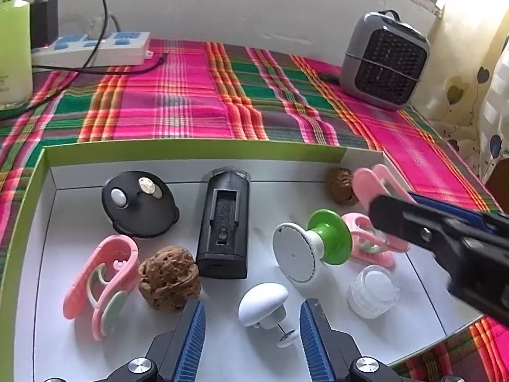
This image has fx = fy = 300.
Between the black holder at x=224, y=231 and the walnut at x=169, y=278, the more distant from the lens is the black holder.
For the black holder at x=224, y=231, the width is 1.0 in.
The scene depth at the pink clip at x=101, y=280 is 4.9 in.
From the lens, the white tray at x=28, y=290 is about 4.4 in away.
The white knob at x=265, y=302 has a depth from the camera of 5.0 in.
